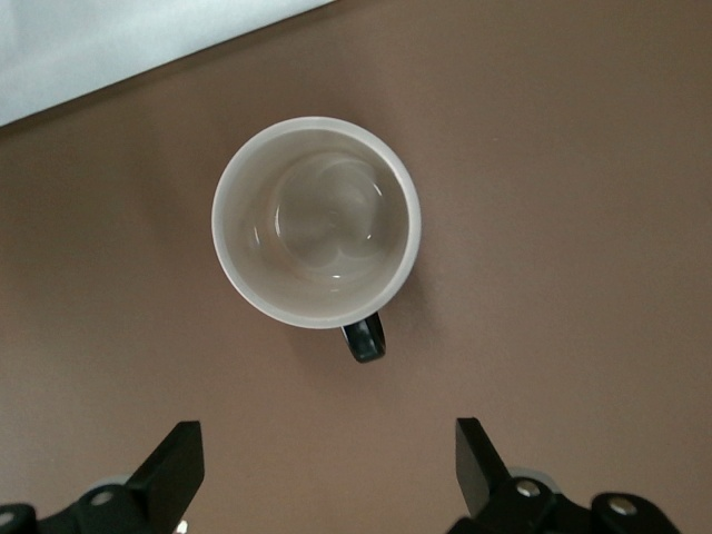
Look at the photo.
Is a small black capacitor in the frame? No.
At which pixel can you see a dark handle, and how far away, in centimeters? (365,338), 22.4 centimetres
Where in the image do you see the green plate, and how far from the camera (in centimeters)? This image doesn't seem to have a green plate in it.
